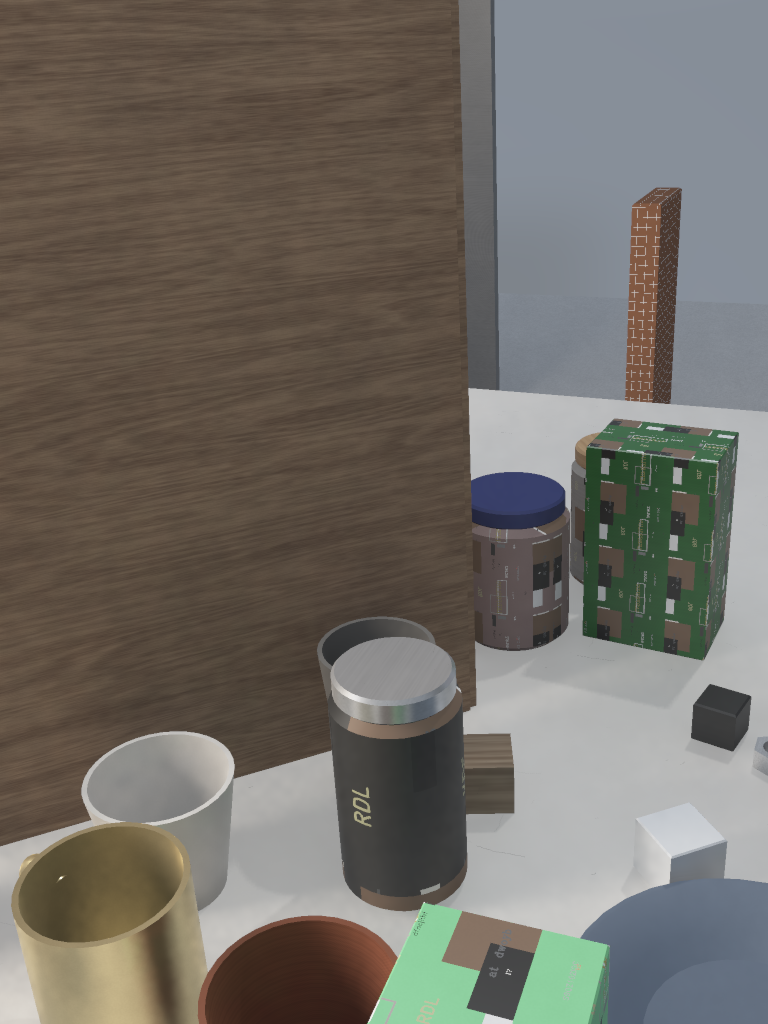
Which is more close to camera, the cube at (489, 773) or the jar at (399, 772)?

The jar.

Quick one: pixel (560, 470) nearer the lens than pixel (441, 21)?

No.

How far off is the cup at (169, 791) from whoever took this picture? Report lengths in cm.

65.7 cm.

